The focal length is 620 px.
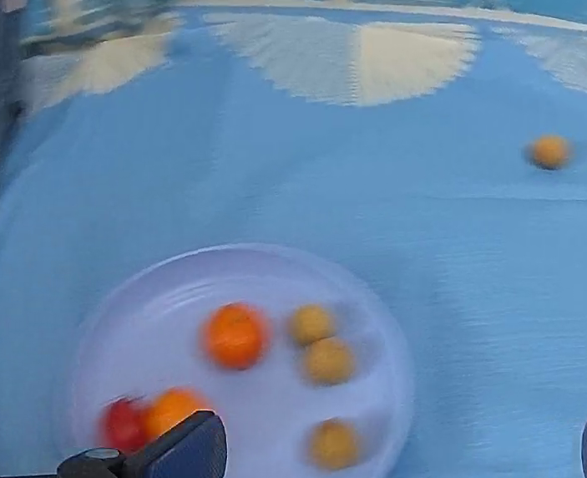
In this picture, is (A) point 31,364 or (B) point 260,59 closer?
(A) point 31,364

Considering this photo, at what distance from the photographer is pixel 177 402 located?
0.314m

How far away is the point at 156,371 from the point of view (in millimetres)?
357

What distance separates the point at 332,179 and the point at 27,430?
27.7 cm

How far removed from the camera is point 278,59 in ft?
1.791

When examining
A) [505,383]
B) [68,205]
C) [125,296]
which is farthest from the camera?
[68,205]

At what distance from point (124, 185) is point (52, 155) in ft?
0.261

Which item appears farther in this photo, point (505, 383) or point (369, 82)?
point (369, 82)

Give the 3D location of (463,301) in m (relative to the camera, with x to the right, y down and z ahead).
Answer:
(0.109, 0.040, 0.389)

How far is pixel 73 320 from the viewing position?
0.384 m

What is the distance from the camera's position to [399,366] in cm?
33.6

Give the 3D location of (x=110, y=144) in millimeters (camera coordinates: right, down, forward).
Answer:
(-152, -77, 495)

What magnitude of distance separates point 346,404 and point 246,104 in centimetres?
28.0

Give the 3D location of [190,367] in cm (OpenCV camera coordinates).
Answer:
(-6.2, 7.4, 35.9)

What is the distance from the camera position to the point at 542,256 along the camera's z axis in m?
0.408

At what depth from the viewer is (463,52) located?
1.843ft

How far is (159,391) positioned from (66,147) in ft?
0.801

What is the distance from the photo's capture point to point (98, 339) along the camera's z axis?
359 mm

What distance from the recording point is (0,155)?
20.13 inches

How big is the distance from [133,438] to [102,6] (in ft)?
1.413

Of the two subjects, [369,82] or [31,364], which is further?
[369,82]

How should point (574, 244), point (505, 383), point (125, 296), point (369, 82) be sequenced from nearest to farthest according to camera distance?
point (505, 383) → point (125, 296) → point (574, 244) → point (369, 82)

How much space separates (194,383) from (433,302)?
0.159 m
